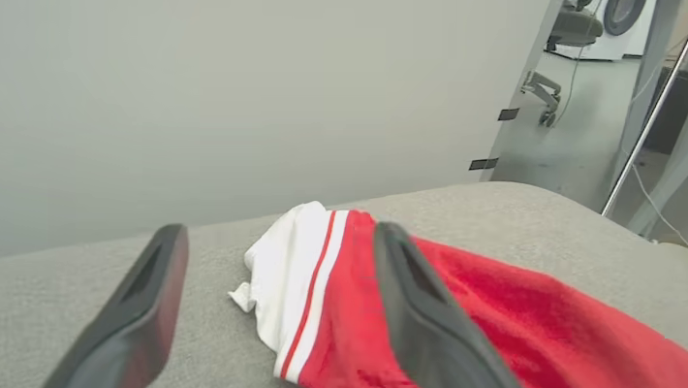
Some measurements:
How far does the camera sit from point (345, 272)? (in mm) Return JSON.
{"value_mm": 304}

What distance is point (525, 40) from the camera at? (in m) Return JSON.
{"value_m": 0.791}

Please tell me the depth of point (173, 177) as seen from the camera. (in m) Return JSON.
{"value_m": 0.592}

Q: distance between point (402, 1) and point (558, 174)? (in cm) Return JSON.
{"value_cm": 151.5}

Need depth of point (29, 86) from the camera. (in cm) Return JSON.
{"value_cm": 45.2}

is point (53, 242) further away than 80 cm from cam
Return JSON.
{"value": false}

